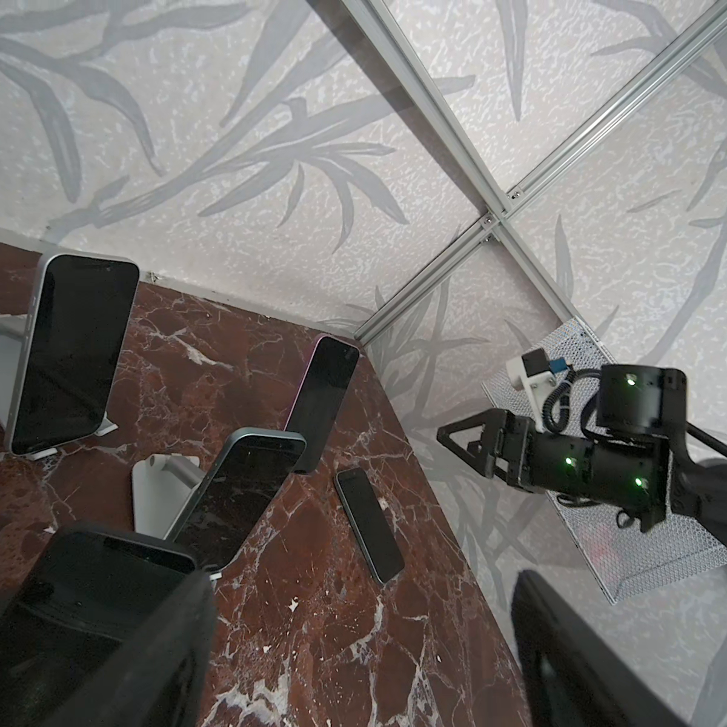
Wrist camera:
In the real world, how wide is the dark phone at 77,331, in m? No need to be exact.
Something like 0.06 m.
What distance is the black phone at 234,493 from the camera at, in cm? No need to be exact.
That's 32 cm.
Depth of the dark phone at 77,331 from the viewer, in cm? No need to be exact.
Roughly 29 cm.
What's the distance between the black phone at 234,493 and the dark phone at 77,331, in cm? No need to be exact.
About 16 cm, straight-line.
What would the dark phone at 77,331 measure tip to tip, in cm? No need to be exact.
My estimate is 14 cm.
